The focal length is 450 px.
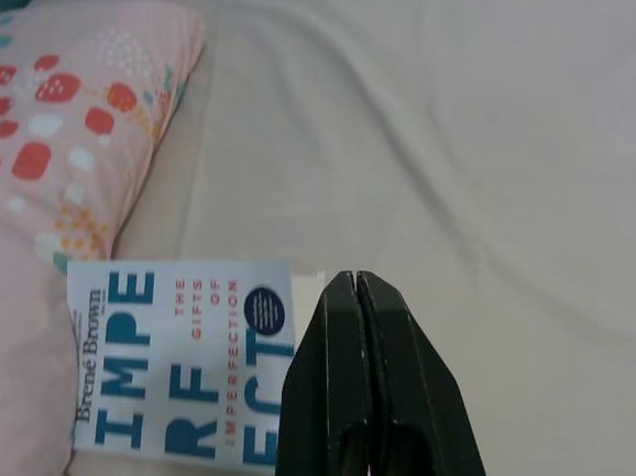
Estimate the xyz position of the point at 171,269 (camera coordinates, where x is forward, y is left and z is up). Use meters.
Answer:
(0.349, 0.116, -0.025)

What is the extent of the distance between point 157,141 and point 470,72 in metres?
0.363

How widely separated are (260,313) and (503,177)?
260 mm

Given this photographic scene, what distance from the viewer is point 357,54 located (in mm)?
542

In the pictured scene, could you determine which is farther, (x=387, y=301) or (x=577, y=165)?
(x=577, y=165)

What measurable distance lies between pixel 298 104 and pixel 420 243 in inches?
9.01

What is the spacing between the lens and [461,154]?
0.433 metres

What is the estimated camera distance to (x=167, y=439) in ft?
1.078

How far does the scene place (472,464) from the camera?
0.063 metres

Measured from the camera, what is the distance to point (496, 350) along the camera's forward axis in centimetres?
32.9

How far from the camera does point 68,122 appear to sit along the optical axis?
40.2cm

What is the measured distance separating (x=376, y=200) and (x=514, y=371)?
0.603 feet

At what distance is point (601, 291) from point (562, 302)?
0.032 m

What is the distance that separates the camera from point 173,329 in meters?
0.340

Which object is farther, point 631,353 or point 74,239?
point 74,239

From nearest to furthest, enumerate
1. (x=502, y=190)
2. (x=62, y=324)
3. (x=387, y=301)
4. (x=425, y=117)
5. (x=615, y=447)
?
(x=387, y=301)
(x=615, y=447)
(x=62, y=324)
(x=502, y=190)
(x=425, y=117)

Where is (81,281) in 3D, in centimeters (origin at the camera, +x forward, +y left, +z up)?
(36.2, 19.4, -3.6)

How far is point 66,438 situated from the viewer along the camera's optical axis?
32.7 cm

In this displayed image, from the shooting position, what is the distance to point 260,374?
313mm

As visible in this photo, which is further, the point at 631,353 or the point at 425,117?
the point at 425,117

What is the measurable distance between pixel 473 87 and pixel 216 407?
0.414 metres

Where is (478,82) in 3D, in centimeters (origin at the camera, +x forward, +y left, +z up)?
(49.0, -17.9, 17.3)

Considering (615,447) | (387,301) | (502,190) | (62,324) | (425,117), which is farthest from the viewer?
(425,117)
